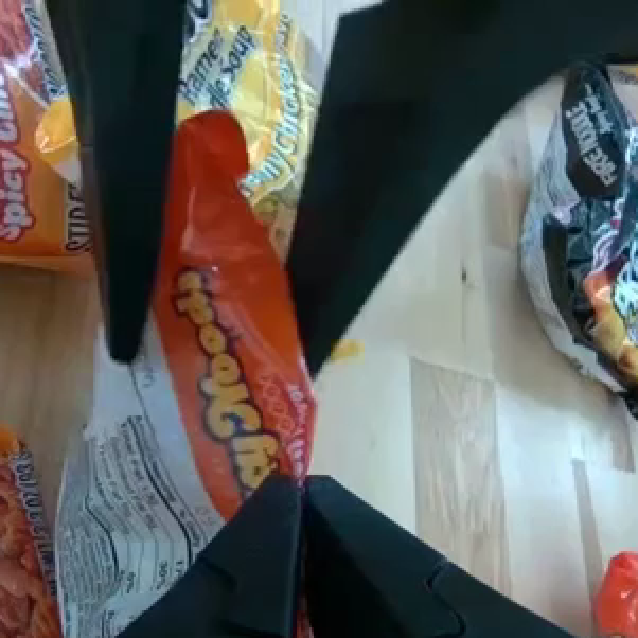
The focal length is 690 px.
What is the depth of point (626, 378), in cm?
30.9
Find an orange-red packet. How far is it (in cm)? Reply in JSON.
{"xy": [202, 412], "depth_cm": 11.6}
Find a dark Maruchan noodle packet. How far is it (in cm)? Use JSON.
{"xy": [603, 234], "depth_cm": 28.9}
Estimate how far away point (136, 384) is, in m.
0.12
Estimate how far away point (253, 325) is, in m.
0.11
